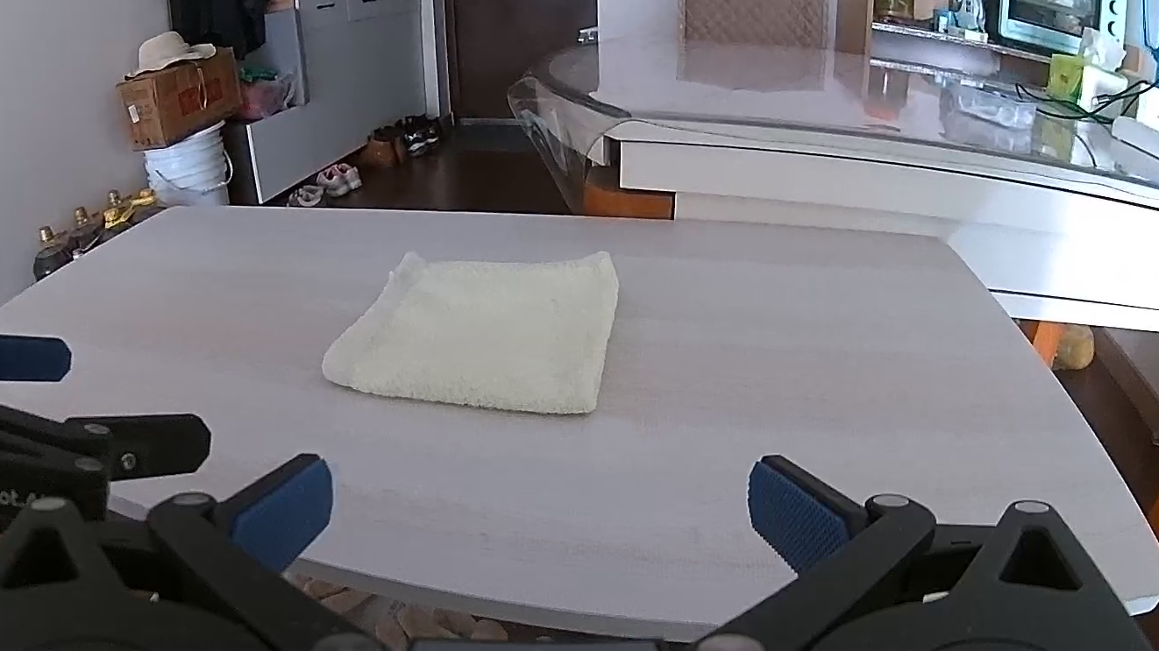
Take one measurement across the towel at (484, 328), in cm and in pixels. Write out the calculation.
True span: about 14.8 cm
Edges: (355, 322), (609, 334)
Span in pixels = sqrt((609 - 355)^2 + (334 - 322)^2) = 254 px
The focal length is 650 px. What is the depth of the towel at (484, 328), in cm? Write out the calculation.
Depth = focal length * true span / span in pixels = 650 * 14.8 / 254 = 37.9 cm
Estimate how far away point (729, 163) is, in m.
0.493
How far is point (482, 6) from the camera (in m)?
3.354
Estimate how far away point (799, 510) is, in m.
0.108
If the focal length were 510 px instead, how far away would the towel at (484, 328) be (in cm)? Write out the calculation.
Depth = focal length * true span / span in pixels = 510 * 14.8 / 254 = 29.7 cm
